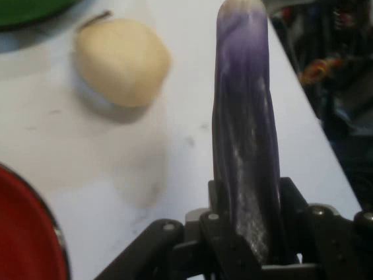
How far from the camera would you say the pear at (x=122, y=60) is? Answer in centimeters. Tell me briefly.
Estimated at 34.1 cm.
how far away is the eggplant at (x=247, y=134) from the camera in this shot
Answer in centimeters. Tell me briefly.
Close to 17.5 cm.
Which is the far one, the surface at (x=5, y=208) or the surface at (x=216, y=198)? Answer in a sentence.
I think the surface at (x=5, y=208).
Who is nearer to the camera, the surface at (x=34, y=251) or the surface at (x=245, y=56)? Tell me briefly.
Should be the surface at (x=245, y=56).
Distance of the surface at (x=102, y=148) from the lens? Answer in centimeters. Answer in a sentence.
It's about 36.7 cm away.
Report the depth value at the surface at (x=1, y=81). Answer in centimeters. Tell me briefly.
37.2 cm from the camera.
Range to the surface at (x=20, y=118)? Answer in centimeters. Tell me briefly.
About 36.5 cm.
